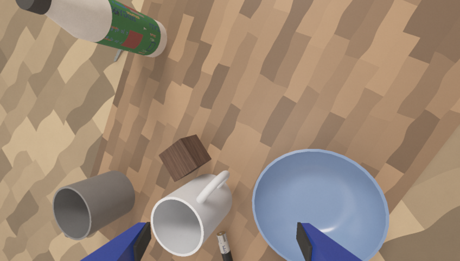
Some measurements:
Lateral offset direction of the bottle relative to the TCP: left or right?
Left.
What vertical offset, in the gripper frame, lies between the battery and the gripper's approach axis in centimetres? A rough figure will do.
Down 15 cm.
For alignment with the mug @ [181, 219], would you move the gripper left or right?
Left.
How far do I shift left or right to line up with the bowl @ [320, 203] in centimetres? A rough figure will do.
Right 12 cm.
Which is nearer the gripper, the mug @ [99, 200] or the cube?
The cube.
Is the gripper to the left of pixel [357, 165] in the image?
Yes.
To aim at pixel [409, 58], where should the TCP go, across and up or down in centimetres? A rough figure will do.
Right 19 cm, up 11 cm.
